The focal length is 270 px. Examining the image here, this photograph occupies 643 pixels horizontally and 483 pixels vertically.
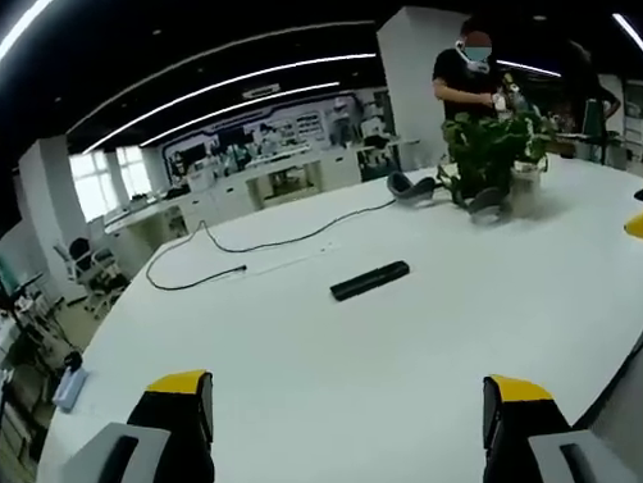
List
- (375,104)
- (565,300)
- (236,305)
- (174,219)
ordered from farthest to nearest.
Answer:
(375,104)
(174,219)
(236,305)
(565,300)

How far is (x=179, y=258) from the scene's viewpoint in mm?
883

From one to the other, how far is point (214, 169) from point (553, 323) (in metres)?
3.431

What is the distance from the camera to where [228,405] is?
0.295 m

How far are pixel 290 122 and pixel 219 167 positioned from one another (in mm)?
1405

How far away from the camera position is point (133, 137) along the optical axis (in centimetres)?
382.5

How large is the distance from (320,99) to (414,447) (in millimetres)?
4776

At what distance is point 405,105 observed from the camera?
305.6 cm

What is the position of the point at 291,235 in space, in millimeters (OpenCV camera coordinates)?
(-90, -19, 807)

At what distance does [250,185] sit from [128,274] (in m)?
1.746

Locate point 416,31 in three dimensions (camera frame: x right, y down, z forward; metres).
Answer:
(0.998, -2.390, 2.234)

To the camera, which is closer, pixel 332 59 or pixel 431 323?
pixel 431 323

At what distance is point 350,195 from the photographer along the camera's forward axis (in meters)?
1.069

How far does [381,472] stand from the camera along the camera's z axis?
183 millimetres

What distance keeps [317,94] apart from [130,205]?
11.886 feet

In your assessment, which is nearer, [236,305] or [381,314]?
[381,314]

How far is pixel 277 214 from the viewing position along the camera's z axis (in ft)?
3.441

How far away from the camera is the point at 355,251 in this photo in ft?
2.004

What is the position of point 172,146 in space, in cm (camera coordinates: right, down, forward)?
(-276.8, -170.4, 419.7)

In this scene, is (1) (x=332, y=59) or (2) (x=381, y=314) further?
(1) (x=332, y=59)

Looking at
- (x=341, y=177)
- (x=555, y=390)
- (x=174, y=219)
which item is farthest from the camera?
(x=174, y=219)

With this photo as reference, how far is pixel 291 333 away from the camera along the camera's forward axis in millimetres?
411

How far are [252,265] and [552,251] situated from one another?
27.27 inches
